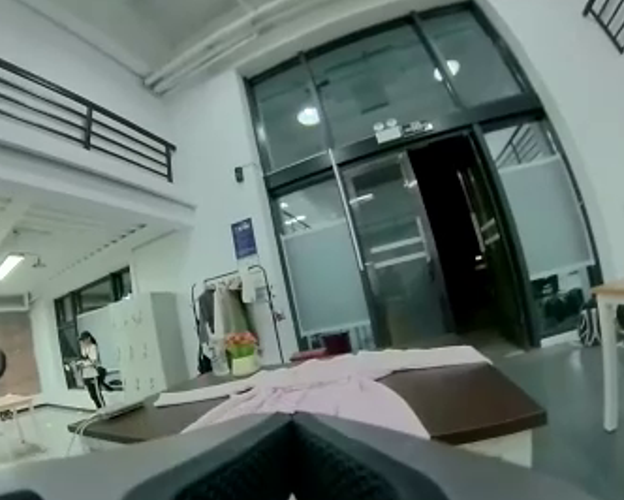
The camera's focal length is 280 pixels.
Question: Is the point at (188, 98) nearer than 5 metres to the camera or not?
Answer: yes

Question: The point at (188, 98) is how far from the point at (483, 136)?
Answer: 4.07 metres

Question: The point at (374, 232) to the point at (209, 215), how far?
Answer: 2.06 metres

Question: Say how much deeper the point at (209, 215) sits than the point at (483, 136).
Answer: 0.60 metres

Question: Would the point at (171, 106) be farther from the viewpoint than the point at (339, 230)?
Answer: yes

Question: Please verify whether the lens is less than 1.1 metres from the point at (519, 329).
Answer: no

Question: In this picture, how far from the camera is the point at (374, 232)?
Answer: 3.16 metres

